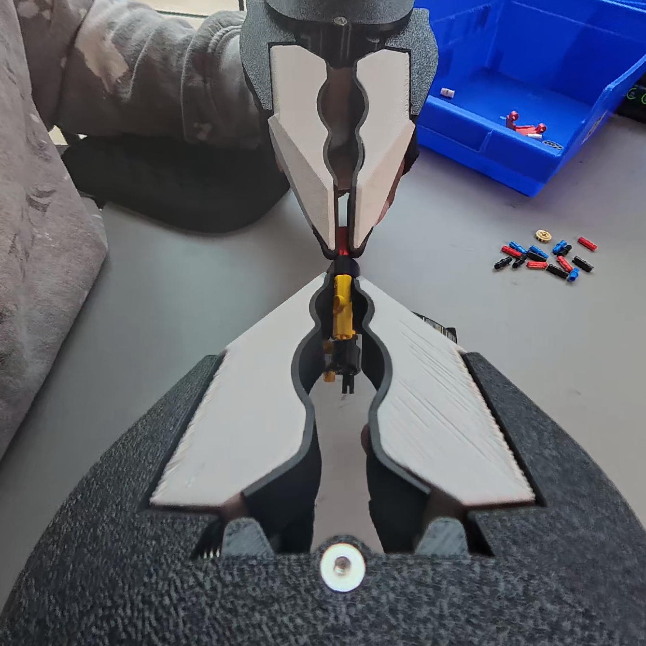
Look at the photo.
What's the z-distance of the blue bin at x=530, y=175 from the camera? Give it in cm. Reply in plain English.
Along the camera's viewing axis, the blue bin at x=530, y=175 is 32.9 cm out.
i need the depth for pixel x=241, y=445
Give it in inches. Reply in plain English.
From the viewpoint of this photo, pixel x=241, y=445 is 2.9 in away.
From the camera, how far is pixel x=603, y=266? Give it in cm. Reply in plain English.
The depth of pixel x=603, y=266 is 30.1 cm.
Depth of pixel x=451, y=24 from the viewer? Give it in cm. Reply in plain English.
The camera sees pixel x=451, y=24 at a depth of 43.0 cm.
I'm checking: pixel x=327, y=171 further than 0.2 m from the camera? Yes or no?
no
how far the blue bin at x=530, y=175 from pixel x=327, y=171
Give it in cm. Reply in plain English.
The Euclidean distance from the blue bin at x=530, y=175 to pixel x=327, y=171 measures 26.2 cm.
